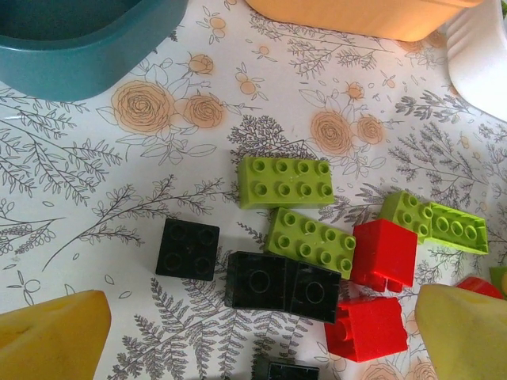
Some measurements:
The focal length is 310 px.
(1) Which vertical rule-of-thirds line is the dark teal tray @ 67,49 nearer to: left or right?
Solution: Left.
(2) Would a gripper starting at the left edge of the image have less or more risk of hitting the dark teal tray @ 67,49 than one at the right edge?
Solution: More.
